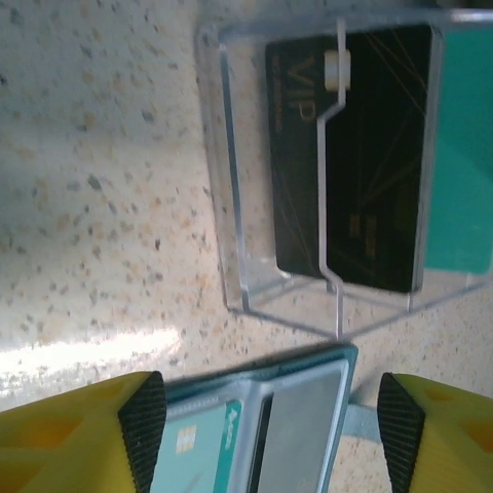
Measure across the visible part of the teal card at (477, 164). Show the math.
Physical span ≈ 8.0 cm
Endpoints: (467, 271), (490, 26)
Span in the image = √((490 − 467)² + (271 − 26)²) = 246 px
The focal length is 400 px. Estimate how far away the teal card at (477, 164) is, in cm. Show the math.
Distance from the camera = focal length × physical span / span in the image = 400 × 8.0 / 246 = 13.0 cm
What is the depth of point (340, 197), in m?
0.138
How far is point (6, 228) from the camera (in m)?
0.109
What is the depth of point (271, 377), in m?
0.182
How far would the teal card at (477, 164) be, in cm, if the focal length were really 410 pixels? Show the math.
Distance from the camera = focal length × physical span / span in the image = 410 × 8.0 / 246 = 13.3 cm
